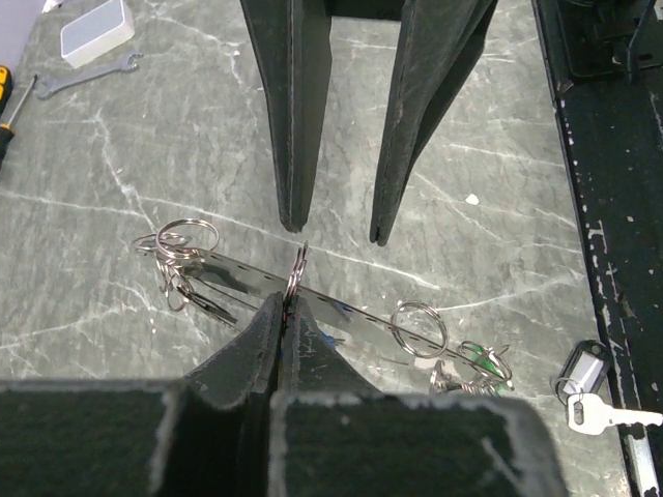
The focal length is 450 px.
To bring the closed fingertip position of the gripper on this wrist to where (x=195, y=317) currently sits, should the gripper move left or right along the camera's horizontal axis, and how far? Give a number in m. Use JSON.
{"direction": "left", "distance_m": 0.110}

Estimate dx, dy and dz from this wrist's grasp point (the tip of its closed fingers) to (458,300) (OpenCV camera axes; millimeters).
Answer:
(111, 22, 198)

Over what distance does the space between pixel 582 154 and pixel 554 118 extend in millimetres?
42

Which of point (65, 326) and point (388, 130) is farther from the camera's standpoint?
point (65, 326)

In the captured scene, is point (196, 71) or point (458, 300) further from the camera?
point (196, 71)

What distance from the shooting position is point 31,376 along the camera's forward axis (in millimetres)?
425

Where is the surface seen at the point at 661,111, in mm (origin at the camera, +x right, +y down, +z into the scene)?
(255, -106, 357)

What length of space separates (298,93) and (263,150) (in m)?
0.352

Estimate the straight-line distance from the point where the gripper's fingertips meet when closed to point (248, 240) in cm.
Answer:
27.9

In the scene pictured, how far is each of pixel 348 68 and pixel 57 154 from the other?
379 millimetres

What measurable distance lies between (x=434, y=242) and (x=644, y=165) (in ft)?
0.539

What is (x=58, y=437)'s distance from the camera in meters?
0.031

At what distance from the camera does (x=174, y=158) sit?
0.487 metres

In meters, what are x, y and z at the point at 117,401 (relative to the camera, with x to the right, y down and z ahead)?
(-0.016, 0.012, 0.033)

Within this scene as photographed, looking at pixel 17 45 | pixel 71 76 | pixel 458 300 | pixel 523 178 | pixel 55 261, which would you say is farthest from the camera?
pixel 17 45

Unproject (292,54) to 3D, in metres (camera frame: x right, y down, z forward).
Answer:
(-0.010, -0.048, 0.111)

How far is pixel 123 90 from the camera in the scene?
0.559 m

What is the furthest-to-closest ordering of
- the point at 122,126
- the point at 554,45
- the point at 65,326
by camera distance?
the point at 122,126
the point at 65,326
the point at 554,45

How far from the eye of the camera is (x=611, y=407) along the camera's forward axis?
292 millimetres

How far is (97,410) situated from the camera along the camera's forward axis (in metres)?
0.032

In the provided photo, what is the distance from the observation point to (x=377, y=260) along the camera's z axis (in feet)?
1.237

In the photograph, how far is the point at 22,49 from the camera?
0.673 metres

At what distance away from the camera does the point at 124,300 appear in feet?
1.411

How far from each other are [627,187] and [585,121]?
0.218 ft

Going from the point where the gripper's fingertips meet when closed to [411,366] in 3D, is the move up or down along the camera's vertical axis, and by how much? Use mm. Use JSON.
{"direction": "down", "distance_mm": 69}

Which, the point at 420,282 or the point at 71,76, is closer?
the point at 420,282

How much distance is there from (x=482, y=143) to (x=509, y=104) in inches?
1.80
